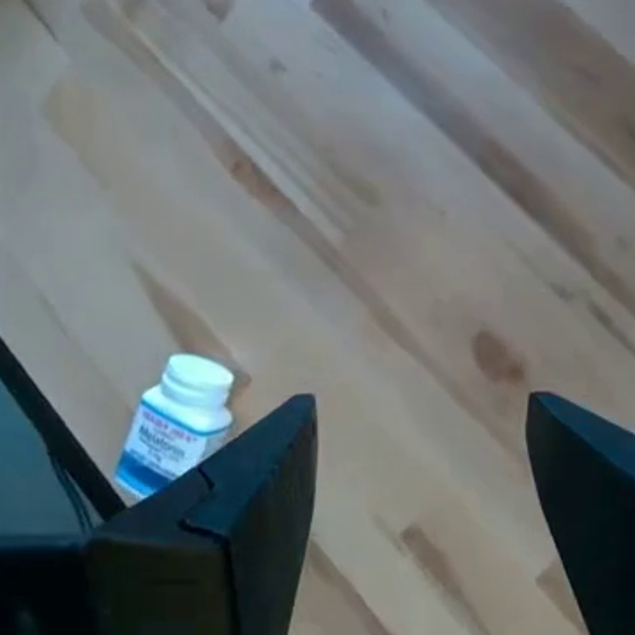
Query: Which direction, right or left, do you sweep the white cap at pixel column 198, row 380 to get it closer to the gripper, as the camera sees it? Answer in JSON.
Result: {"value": "right"}
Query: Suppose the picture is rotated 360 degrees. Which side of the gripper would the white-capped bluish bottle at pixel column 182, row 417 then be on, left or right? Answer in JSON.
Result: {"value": "left"}
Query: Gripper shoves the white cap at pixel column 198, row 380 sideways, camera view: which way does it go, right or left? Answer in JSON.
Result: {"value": "left"}
